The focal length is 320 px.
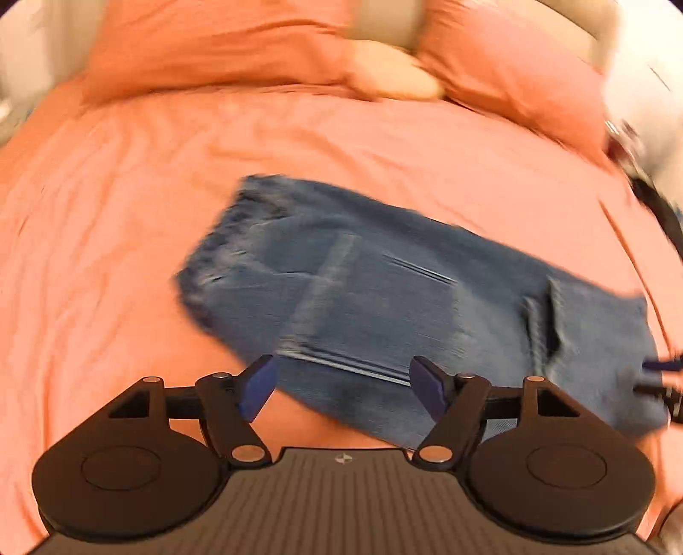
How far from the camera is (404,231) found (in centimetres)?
31.3

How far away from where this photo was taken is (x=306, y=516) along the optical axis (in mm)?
42

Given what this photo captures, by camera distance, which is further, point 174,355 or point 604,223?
point 604,223

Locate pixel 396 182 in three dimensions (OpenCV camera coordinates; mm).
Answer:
(68, -128, 389)

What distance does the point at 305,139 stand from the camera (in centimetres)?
41.2

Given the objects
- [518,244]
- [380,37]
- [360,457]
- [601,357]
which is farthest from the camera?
[380,37]

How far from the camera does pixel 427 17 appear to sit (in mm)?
560

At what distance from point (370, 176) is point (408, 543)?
39.0 cm

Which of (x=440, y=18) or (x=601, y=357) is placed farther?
(x=440, y=18)

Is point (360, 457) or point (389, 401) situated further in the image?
point (389, 401)

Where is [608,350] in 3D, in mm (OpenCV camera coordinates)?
(324, 81, 282)

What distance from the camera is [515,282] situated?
0.306 metres

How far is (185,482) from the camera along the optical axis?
0.047 m

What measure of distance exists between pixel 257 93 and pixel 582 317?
2.024ft

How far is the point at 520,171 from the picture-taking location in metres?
0.484

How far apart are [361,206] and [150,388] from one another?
273 millimetres

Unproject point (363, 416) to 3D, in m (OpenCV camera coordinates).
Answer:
(0.015, 0.098, 0.222)

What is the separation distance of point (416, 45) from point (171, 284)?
0.803 m

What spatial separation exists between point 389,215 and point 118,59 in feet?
1.997

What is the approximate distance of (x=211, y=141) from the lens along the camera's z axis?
15.35 inches

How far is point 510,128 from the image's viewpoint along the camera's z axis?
1.964 ft

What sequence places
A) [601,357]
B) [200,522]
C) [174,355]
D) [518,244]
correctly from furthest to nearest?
1. [518,244]
2. [601,357]
3. [174,355]
4. [200,522]

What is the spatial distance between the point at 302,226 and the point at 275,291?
7.4 centimetres
